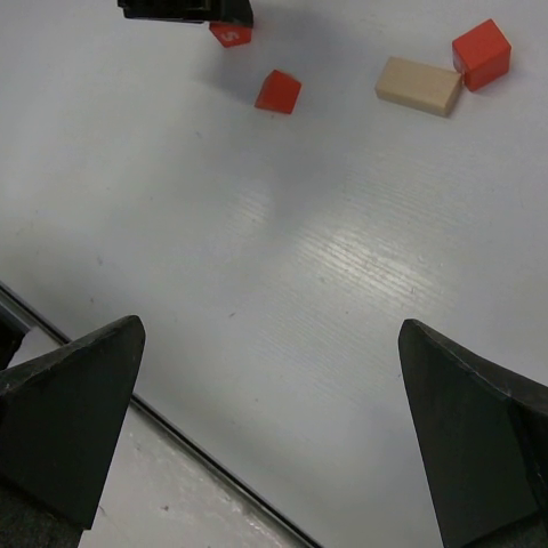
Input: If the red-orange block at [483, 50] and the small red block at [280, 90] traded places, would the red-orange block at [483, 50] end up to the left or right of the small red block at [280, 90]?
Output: left
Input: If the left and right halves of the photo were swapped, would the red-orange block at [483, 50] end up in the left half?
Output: yes
